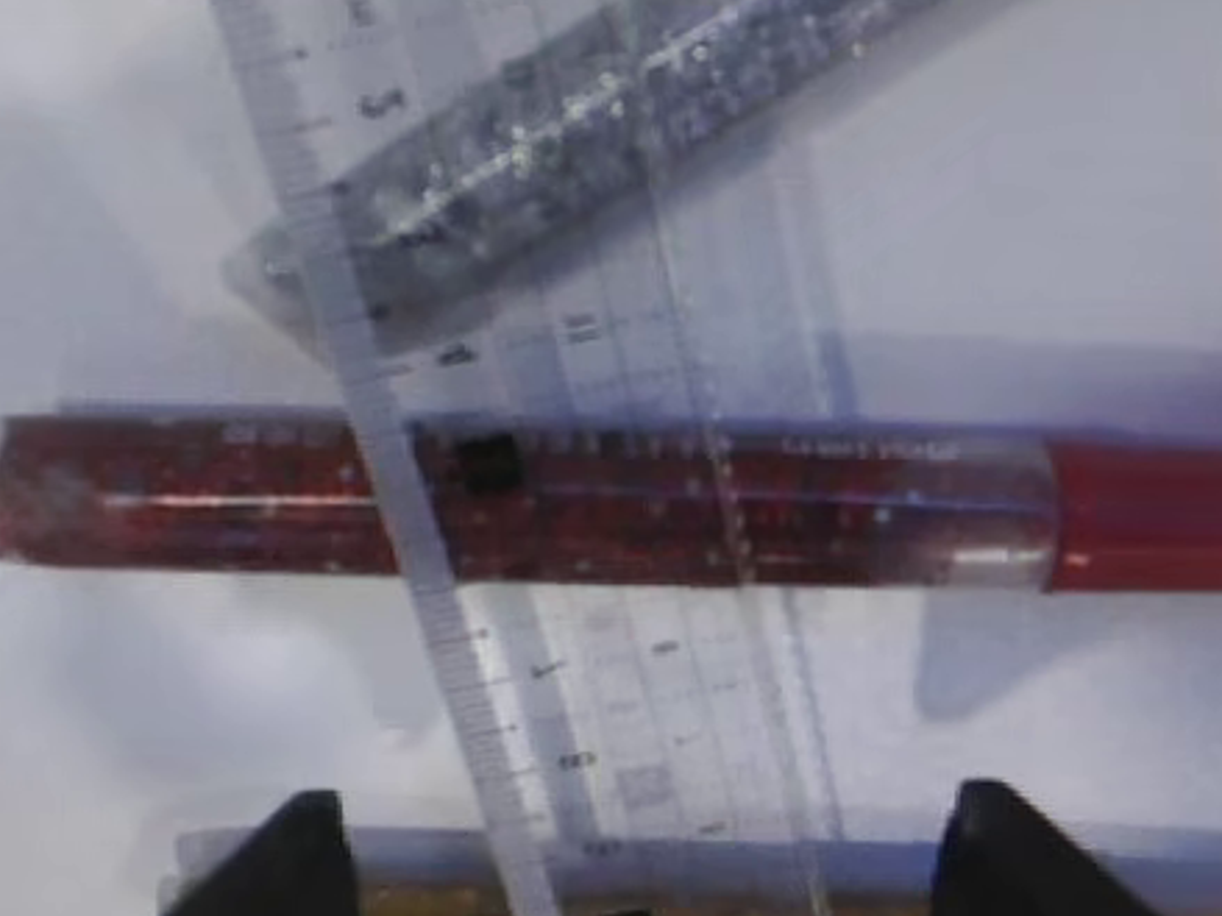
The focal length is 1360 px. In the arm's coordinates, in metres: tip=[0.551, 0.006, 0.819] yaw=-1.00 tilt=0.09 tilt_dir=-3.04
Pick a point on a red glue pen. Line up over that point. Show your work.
Red glue pen: at (672, 502)
Where the gripper would land: (642, 704)
Error right in the image ≈ 0.003 m
Error up in the image ≈ 0.024 m
Image right, in the arm's axes = (cos(yaw), sin(yaw)) = (cos(-1.00), sin(-1.00)) = (0.540, -0.841)
Image up, in the arm's axes = (-sin(yaw), cos(yaw)) = (0.841, 0.540)
Move = error right × image right + error up × image up = 0.003 × (0.540, -0.841) + 0.024 × (0.841, 0.540) = (0.022, 0.010) m
Goal = tip + move = (0.551, 0.006) + (0.022, 0.010) = (0.573, 0.016) m
Distance to move = √(0.022² + 0.010²) = 0.024 m
Already lined up (within 0.02 m)? 0.024 ≥ 0.02, so no
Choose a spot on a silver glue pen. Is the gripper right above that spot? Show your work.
Silver glue pen: at (672, 79)
Where the gripper would land: (642, 704)
Error right in the image ≈ 0.002 m
Error up in the image ≈ 0.061 m
Image right, in the arm's axes = (cos(yaw), sin(yaw)) = (cos(-1.00), sin(-1.00)) = (0.540, -0.841)
Image up, in the arm's axes = (-sin(yaw), cos(yaw)) = (0.841, 0.540)
Move = error right × image right + error up × image up = 0.002 × (0.540, -0.841) + 0.061 × (0.841, 0.540) = (0.052, 0.031) m
Goal = tip + move = (0.551, 0.006) + (0.052, 0.031) = (0.603, 0.037) m
Distance to move = √(0.052² + 0.031²) = 0.061 m
Lined up (within 0.02 m)? 0.061 ≥ 0.02, so no
